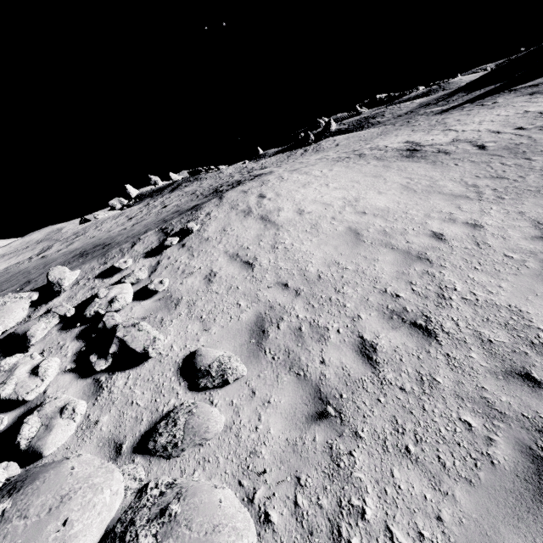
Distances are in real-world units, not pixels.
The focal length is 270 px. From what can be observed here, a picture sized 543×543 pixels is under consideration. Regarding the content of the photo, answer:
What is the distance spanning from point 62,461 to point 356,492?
12.8ft

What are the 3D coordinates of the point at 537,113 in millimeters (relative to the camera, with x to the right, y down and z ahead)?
(15690, -9334, 16016)

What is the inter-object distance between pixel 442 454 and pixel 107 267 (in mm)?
9154

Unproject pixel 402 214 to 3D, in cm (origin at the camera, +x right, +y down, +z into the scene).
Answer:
(392, -171, 811)

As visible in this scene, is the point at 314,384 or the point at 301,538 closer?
the point at 301,538

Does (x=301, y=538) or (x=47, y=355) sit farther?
(x=47, y=355)

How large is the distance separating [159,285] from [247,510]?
511 cm

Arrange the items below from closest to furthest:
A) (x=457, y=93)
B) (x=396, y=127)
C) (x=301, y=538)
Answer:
(x=301, y=538) < (x=396, y=127) < (x=457, y=93)

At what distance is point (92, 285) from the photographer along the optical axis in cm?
775

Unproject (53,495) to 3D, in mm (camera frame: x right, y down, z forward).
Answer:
(-2654, 2736, 3311)

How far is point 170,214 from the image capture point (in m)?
16.4

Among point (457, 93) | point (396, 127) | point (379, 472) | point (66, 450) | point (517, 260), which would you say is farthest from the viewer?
point (457, 93)

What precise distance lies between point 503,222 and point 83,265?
1231cm

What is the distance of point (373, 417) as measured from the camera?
372 centimetres

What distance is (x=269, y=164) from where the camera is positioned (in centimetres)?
3456

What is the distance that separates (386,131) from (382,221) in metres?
27.5

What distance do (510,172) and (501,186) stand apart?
1.44 m

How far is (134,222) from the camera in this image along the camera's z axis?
20.0 meters

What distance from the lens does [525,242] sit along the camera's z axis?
6.06 m

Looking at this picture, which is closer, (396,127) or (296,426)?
(296,426)

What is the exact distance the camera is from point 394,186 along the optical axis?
1039 cm

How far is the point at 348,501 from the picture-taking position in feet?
10.1

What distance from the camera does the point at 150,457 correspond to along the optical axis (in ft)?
12.5
